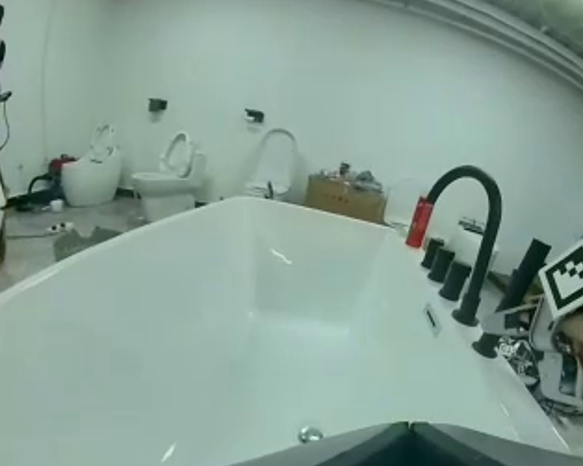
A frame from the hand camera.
how far away is the spot at (383, 86) from the camera in this shot
I need it in metres.
2.95 m

What's the depth to the spot at (357, 221)? I need it in metres.
1.29 m

Depth comparison between the spot at (318, 271) and the spot at (388, 60): which is farther?
The spot at (388, 60)

The spot at (494, 123) and the spot at (279, 297): which of them is farther from the lens?
The spot at (494, 123)

I'd like the distance from the camera to the spot at (283, 51). I need it in metres.
3.14 m

I'd like to know the distance between the spot at (388, 60) and the spot at (383, 86). I need it in metres.
0.31 m

